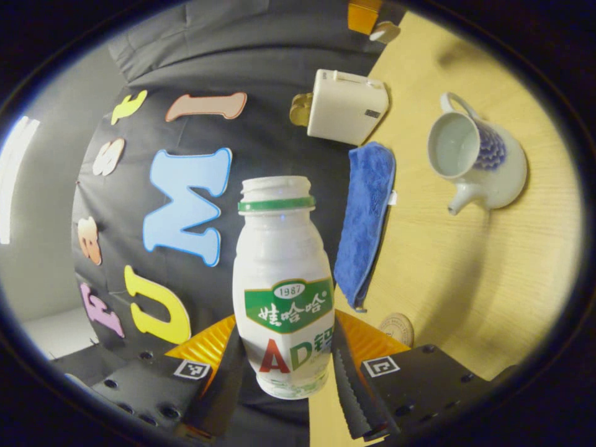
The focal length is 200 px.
How far is the point at (x=135, y=304) from where the picture was taken?
513 millimeters
Estimate how far from the lens the point at (x=406, y=293) is.
240 millimeters
I need to know: is the point at (x=294, y=311) nearer the camera than the point at (x=334, y=228) is? True or false?
true
